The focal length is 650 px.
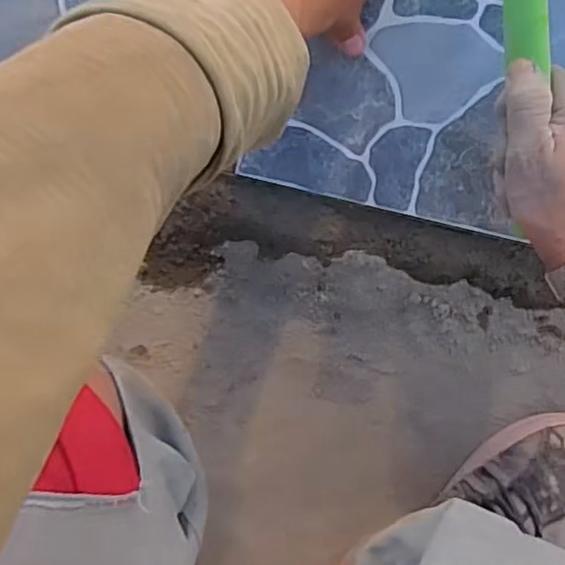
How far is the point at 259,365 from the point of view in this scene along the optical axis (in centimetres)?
59.4

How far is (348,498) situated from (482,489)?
13.2cm

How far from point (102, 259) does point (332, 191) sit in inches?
13.86

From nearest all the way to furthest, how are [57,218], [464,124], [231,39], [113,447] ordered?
[57,218]
[231,39]
[113,447]
[464,124]

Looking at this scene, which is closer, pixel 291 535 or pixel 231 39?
pixel 231 39

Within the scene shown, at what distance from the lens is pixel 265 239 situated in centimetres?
55.3

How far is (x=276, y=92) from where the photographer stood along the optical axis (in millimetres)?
320

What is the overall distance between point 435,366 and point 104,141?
1.425ft

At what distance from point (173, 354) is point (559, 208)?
364 mm

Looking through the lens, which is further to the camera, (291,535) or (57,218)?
(291,535)

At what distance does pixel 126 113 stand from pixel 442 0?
0.38 metres

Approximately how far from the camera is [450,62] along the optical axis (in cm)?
51.2

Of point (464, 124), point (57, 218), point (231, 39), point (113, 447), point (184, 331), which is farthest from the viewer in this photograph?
point (184, 331)

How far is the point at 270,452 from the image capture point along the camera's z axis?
60.5 cm

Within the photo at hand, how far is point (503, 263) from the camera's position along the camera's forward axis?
54.1cm

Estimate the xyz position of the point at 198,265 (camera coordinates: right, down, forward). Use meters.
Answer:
(-0.066, -0.016, 0.582)

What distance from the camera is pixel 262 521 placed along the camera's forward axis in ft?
2.02

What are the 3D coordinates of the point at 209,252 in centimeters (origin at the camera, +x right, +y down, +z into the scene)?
(-5.7, -2.7, 57.5)

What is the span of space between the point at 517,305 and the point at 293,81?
1.091 feet

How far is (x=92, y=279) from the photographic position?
0.20m

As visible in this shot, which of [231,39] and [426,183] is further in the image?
[426,183]

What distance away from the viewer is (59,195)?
19.4 centimetres

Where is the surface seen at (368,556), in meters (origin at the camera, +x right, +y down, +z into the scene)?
(0.070, 0.211, 0.506)
